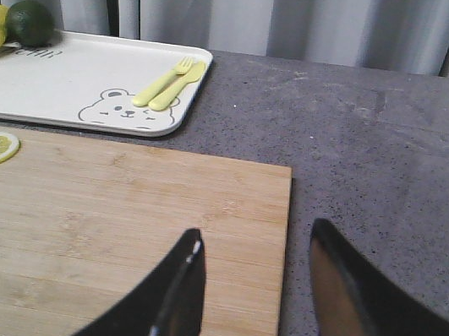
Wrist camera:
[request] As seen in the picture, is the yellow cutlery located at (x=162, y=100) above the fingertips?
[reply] Yes.
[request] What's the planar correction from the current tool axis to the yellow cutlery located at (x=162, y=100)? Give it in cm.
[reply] Left: 12.2 centimeters, down: 6.8 centimeters.
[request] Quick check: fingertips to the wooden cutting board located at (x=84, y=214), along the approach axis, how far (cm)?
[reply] 20.9 centimeters.
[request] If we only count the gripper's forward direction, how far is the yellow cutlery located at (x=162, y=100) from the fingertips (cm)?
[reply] 42.2 centimeters.
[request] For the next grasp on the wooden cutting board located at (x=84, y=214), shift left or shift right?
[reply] Left.
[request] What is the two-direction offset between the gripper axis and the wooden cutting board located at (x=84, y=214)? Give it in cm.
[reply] Left: 14.5 centimeters, down: 10.9 centimeters.
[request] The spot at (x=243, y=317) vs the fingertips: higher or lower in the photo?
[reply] Lower.
